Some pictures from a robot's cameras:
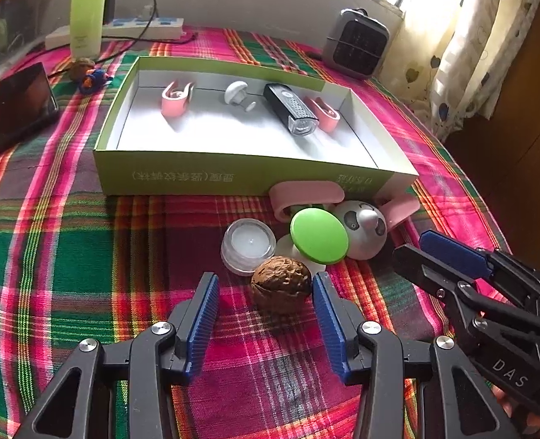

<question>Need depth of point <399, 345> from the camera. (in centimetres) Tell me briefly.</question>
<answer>Approximately 6.5 cm.</answer>
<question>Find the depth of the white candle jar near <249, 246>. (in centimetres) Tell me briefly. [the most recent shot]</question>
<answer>12.8 cm from the camera.</answer>
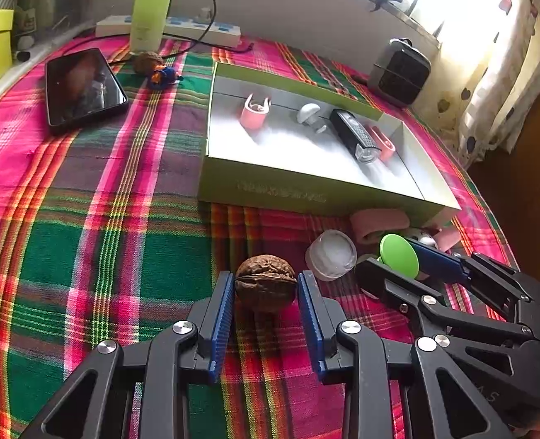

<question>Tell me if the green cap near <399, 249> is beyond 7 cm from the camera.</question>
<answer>yes</answer>
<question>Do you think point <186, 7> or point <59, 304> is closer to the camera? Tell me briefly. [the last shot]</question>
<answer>I'd say point <59, 304>.</answer>
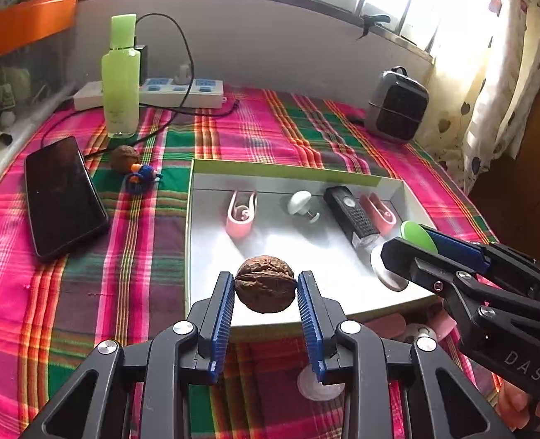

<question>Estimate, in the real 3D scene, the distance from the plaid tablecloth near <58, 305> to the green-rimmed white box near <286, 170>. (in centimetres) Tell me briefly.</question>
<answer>It comes to 22.8 cm.</answer>
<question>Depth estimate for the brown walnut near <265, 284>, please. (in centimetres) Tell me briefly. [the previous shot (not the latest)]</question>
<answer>Estimated at 11.1 cm.</answer>
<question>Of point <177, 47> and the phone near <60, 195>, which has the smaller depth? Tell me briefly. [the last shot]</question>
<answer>That's the phone near <60, 195>.</answer>
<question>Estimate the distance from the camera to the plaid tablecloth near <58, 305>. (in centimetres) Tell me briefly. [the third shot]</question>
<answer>Maybe 12.9 cm.</answer>
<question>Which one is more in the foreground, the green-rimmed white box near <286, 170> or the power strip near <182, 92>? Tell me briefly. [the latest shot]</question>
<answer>The green-rimmed white box is closer.</answer>
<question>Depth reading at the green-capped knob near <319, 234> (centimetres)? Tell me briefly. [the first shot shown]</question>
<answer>The camera is 12.9 cm from the green-capped knob near <319, 234>.</answer>
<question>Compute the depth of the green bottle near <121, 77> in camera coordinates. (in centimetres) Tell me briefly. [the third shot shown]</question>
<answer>Around 21.7 cm.</answer>
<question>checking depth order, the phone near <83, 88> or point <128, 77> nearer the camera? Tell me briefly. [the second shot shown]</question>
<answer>The nearer one is the phone near <83, 88>.</answer>
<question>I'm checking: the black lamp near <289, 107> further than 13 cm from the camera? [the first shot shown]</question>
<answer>yes</answer>
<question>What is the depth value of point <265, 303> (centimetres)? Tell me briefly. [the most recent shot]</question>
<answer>Roughly 11.3 cm.</answer>
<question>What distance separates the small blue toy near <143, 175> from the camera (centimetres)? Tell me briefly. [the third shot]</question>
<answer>21.2 cm from the camera.</answer>
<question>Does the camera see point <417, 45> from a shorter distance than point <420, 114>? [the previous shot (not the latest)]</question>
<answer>yes</answer>
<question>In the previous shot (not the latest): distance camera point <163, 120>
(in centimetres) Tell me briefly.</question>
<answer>I'd say 18.6 cm.</answer>
